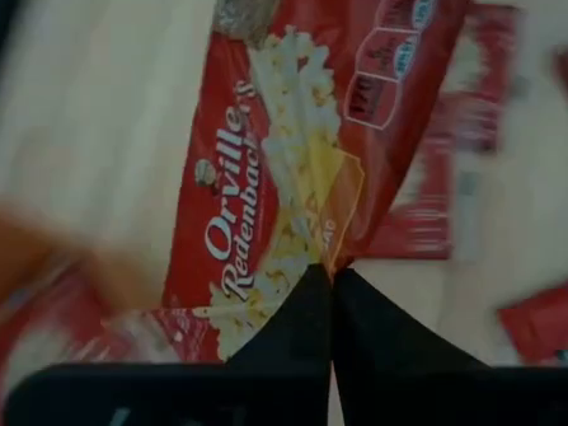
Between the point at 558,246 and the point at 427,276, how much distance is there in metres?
0.090

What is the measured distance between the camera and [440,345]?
6.4cm

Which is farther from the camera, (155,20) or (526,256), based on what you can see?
(155,20)

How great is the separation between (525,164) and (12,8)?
0.435 meters

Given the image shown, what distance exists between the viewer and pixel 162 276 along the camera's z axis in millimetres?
303

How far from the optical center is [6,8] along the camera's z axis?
0.359 meters

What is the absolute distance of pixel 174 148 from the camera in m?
0.318

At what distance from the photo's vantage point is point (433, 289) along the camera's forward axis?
0.276m

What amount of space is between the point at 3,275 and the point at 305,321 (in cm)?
27.0

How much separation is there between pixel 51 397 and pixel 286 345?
36 mm

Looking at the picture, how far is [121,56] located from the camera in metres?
0.338

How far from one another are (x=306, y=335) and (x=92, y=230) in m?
0.290

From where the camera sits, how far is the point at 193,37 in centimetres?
33.3

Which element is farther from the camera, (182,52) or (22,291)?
(182,52)

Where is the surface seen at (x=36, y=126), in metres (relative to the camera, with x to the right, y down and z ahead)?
(-0.200, -0.070, 0.337)

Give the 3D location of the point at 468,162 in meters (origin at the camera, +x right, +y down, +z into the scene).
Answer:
(0.131, -0.036, 0.287)

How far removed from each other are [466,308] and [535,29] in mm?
210

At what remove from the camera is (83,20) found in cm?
34.8

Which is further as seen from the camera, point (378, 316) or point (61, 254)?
point (61, 254)

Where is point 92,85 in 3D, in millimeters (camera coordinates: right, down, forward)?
(-155, -103, 337)

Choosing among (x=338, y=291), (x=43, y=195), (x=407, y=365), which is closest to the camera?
(x=407, y=365)

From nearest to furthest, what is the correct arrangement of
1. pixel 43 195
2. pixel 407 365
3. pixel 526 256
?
pixel 407 365 → pixel 526 256 → pixel 43 195

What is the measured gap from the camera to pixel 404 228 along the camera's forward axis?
11.20 inches
